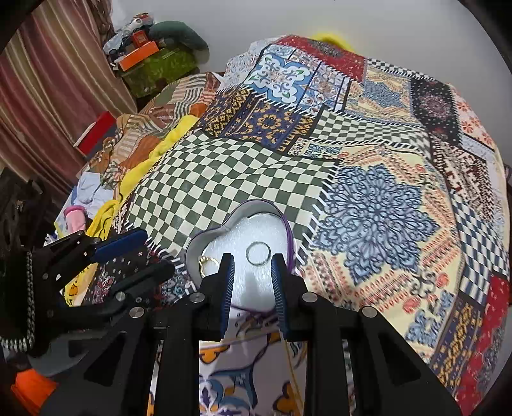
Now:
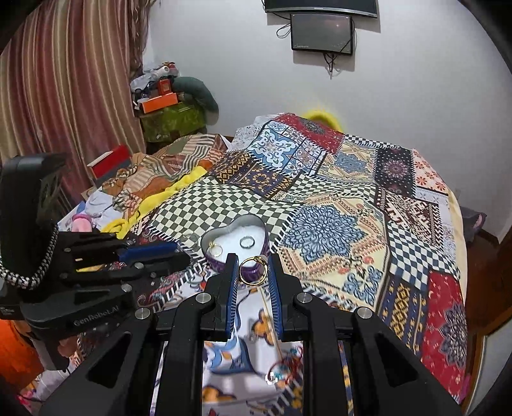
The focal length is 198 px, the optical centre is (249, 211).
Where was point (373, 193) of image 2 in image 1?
[427, 143]
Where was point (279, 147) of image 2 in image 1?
[287, 75]
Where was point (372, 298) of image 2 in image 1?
[436, 336]
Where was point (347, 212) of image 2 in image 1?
[404, 178]
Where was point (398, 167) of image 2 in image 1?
[438, 104]
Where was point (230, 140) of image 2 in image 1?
[222, 75]
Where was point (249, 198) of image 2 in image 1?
[254, 158]
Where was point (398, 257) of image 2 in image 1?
[469, 261]
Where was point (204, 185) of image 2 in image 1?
[189, 145]
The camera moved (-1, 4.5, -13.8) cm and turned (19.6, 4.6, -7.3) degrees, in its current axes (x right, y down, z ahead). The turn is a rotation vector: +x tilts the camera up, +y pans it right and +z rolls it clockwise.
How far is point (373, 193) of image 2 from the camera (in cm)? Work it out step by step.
In image 1: (427, 143)
Lens distortion: too large to triangulate
Depth ≈ 37.4 cm
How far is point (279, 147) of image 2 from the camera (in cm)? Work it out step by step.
In image 1: (287, 75)
Lens distortion: too large to triangulate
Depth ≈ 55.2 cm
